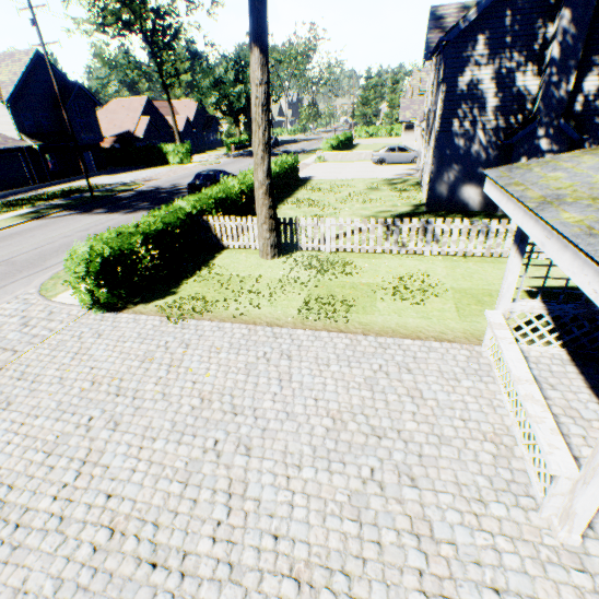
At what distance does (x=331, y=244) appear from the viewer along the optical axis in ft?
43.1

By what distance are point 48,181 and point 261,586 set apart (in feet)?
143

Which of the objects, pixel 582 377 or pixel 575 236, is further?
pixel 582 377

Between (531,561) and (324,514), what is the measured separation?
241 centimetres

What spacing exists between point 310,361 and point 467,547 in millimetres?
4130

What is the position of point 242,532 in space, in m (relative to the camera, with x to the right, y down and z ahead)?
(-0.73, 2.99, 4.29)

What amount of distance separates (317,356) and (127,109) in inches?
2173

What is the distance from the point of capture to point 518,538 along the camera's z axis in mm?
4119

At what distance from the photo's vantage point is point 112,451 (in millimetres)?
5507

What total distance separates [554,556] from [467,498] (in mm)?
999

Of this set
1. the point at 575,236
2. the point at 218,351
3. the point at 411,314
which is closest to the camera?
the point at 575,236

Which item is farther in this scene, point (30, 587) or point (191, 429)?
point (191, 429)

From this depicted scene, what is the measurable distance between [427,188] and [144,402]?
53.0ft

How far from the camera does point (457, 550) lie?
402 centimetres

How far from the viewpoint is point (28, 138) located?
1315 inches

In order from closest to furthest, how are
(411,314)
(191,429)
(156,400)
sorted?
(191,429)
(156,400)
(411,314)

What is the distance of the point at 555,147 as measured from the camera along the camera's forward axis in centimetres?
1511

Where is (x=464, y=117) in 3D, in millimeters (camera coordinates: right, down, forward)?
(7180, -7899, 15905)

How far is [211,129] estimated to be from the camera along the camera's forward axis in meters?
64.1

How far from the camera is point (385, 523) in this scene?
434 centimetres

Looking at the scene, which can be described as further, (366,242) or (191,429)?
(366,242)

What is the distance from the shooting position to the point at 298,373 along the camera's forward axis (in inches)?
279

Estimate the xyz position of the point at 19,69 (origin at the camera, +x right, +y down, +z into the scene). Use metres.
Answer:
(-26.03, -21.23, 33.18)
